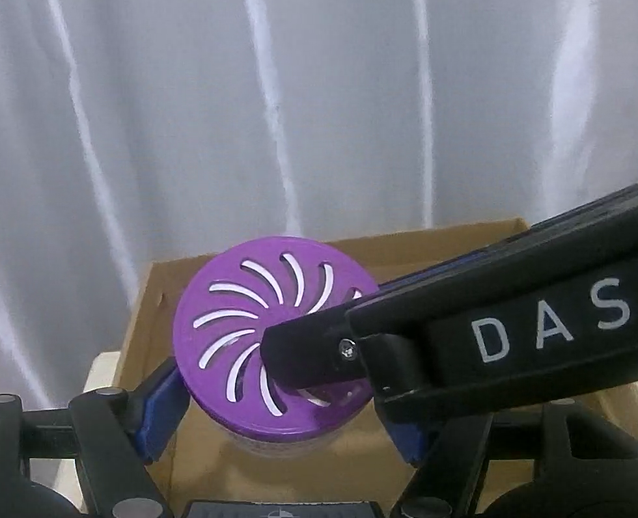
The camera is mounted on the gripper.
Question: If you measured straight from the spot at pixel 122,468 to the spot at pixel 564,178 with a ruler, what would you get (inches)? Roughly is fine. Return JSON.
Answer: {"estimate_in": 21}

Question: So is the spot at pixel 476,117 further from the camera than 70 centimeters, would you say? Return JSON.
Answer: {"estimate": false}

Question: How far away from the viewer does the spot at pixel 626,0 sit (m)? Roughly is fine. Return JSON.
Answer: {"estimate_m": 0.41}

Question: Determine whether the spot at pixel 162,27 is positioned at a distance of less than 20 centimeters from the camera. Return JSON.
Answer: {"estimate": false}

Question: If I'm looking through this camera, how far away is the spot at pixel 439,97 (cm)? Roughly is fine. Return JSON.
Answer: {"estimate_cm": 49}

